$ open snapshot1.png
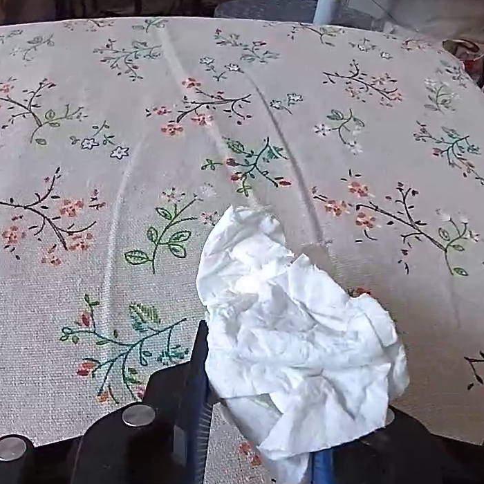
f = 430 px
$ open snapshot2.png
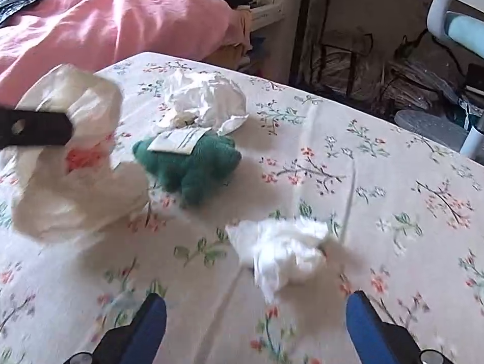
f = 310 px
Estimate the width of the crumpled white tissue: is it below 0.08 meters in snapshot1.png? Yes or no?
Yes

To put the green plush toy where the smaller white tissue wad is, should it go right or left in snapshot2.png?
Right

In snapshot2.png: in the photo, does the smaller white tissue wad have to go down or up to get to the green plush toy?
Up

